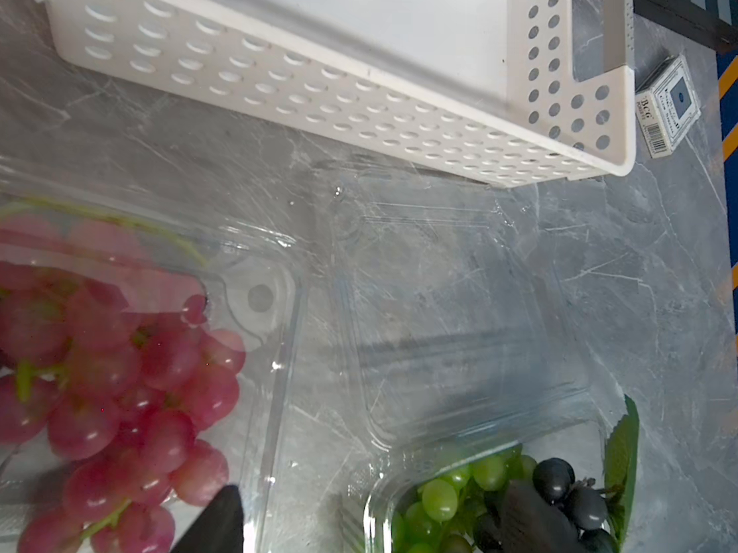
gripper approach offset of the container at column 469, row 376 (inches) ... 6.3
the container at column 469, row 376 lateral displacement from the jaws (inches) ... 2.3 right
fingertip distance (the green leaf at column 619, row 498) (inches) ... 9.1
the white basket at column 345, row 0 lateral position vs fingertips (inches) ... 0.7 left
the white basket at column 345, row 0 along-axis distance ahead of gripper (inches) ... 8.8
